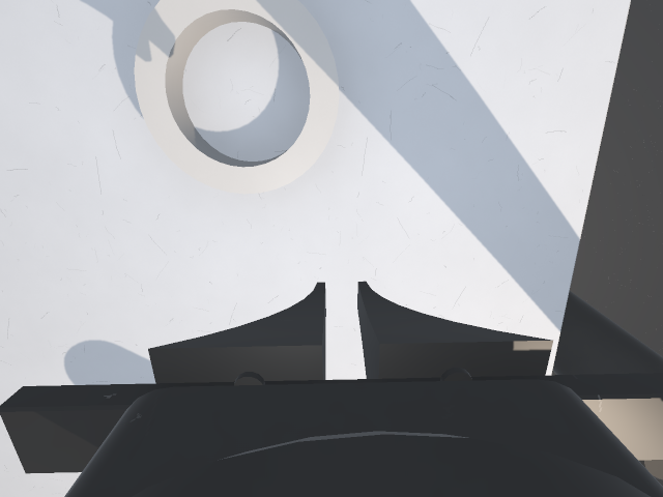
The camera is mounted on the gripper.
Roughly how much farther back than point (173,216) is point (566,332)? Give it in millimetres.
roughly 169 mm
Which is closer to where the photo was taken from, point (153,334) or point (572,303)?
point (153,334)
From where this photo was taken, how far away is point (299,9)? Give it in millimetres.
roughly 169 mm
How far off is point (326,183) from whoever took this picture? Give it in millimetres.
roughly 224 mm
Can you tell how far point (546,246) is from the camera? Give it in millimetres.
roughly 244 mm
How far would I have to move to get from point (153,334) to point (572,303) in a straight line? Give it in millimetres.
roughly 468 mm
